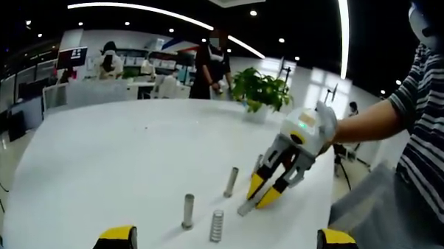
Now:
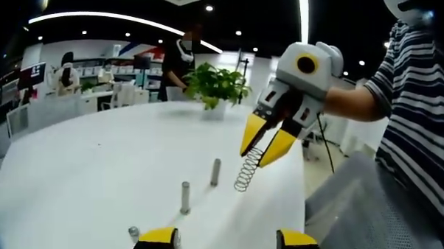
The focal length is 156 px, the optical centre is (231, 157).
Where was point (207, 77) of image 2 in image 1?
[252, 81]
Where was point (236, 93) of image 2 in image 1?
[278, 100]
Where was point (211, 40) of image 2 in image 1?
[254, 44]
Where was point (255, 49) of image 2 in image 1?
[297, 58]
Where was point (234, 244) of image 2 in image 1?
[266, 228]
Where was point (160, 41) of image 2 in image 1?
[203, 40]
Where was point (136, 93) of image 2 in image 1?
[177, 87]
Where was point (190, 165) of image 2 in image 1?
[233, 158]
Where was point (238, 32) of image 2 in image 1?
[281, 40]
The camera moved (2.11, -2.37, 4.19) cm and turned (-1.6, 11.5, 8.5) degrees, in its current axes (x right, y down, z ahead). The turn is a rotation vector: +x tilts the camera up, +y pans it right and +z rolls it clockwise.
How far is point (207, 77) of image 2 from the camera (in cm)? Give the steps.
Match in image 1: (252, 81)
Lens distortion: too large to triangulate
Depth by eye ≈ 78.0 cm
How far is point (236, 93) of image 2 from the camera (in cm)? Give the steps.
Match in image 1: (278, 100)
Lens distortion: too large to triangulate
Depth by eye ≈ 83.7 cm
